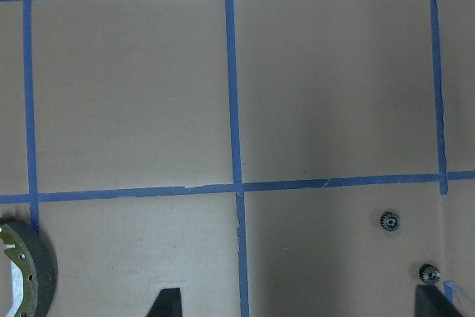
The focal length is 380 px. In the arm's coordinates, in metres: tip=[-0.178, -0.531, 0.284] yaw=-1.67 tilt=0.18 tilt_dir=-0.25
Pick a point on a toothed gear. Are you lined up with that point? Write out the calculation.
Toothed gear: at (430, 273)
Going straight down, the gripper lands at: (272, 223)
Error right in the image ≈ 0.182 m
Error up in the image ≈ -0.062 m
Image right, in the arm's axes = (cos(yaw), sin(yaw)) = (cos(-1.67), sin(-1.67)) = (-0.099, -0.995)
Image up, in the arm's axes = (-sin(yaw), cos(yaw)) = (0.995, -0.099)
Move = error right · image right + error up · image up = 0.182 · (-0.099, -0.995) + (-0.062) · (0.995, -0.099) = (-0.080, -0.175) m
Target = tip + move = (-0.178, -0.531) + (-0.080, -0.175) = (-0.258, -0.706) m
Length of the move = √((-0.080)² + (-0.175)²) = 0.192 m
Lined up (within 0.02 m)? 0.192 ≥ 0.02, so no
